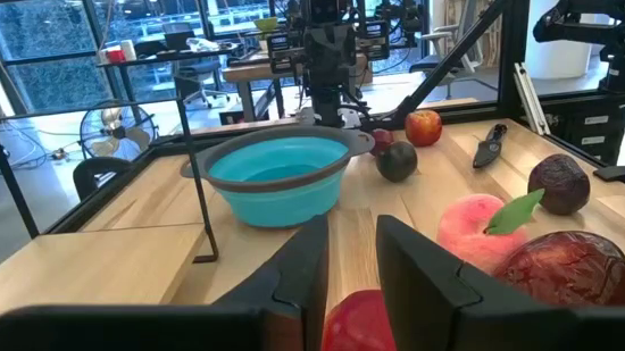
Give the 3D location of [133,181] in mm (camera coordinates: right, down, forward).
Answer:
(-316, 10, 660)

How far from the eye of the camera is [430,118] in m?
0.62

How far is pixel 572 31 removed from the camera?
0.68 metres

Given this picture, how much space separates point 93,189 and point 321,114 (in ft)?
1.42

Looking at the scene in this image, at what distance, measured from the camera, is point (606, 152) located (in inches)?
28.84

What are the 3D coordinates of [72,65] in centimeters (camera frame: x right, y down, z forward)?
(-262.8, -120.8, 405.0)

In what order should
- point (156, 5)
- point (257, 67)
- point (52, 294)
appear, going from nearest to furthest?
point (52, 294) < point (257, 67) < point (156, 5)

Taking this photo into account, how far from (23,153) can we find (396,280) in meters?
4.51

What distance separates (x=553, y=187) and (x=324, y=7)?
38.8 centimetres

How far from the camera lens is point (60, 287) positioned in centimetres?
32.5

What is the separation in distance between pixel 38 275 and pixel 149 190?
27.4cm

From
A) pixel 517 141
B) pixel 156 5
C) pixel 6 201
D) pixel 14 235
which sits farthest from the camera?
pixel 156 5

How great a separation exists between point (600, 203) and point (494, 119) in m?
0.34

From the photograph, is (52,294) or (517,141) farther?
(517,141)

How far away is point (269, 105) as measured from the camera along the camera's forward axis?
9.112ft

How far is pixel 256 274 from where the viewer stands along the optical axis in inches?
2.72

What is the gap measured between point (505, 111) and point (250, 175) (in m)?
0.52

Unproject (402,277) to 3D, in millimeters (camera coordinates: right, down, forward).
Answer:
(20, 22, 80)

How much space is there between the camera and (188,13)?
12.463ft

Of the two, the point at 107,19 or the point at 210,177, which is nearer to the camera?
the point at 210,177

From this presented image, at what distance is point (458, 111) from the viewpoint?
0.74 metres

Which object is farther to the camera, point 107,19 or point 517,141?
point 107,19

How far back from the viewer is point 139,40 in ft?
12.59
